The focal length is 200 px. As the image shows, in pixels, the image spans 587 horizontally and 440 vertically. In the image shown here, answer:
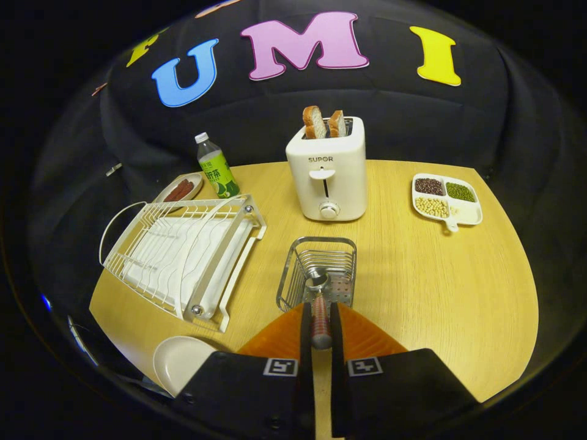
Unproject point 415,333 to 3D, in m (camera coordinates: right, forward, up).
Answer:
(0.144, 0.173, -0.162)

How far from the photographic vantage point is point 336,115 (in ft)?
1.039

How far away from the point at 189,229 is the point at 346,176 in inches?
14.51

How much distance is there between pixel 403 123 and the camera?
0.475 m

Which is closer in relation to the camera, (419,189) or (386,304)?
(386,304)

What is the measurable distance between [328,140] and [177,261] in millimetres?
384

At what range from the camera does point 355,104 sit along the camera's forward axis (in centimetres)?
46.6

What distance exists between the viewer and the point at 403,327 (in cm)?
18.4

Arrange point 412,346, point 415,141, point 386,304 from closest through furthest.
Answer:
point 412,346 → point 386,304 → point 415,141

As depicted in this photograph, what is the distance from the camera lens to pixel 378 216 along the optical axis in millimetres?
341

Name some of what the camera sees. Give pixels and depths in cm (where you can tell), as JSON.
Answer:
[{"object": "spoon", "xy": [319, 308]}, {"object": "toaster", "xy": [328, 174], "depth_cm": 26.8}, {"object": "dish rack", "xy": [183, 256]}, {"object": "wire basket", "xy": [318, 268]}]

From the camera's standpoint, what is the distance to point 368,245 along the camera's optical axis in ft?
0.985

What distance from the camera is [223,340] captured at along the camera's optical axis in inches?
9.02

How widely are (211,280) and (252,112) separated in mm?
555

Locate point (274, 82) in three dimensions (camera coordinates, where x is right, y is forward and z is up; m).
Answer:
(-0.075, 0.451, 0.459)

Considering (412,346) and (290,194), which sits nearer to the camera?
(412,346)

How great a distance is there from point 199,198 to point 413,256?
1.860 ft

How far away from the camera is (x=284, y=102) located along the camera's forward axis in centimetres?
50.3
